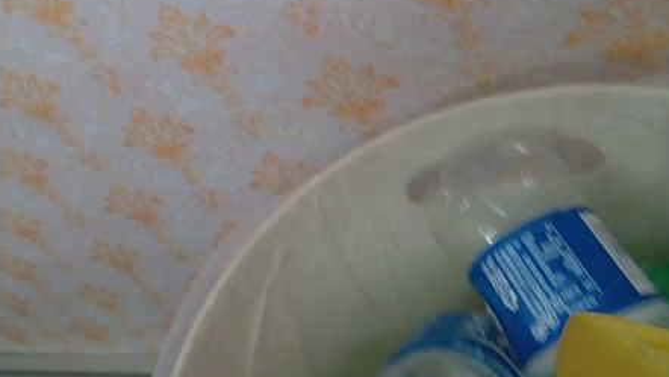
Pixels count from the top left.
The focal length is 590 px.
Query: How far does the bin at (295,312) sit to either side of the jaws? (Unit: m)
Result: Right 0.017 metres
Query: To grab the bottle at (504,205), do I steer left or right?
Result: Right
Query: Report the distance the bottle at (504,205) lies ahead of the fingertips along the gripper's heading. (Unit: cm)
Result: Around 17.8 centimetres
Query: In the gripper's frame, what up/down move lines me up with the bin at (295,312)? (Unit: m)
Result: Down 0.140 metres
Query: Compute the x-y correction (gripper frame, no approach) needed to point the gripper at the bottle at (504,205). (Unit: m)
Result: Right 0.122 metres; down 0.096 metres
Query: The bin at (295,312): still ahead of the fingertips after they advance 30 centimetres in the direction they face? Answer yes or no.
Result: No
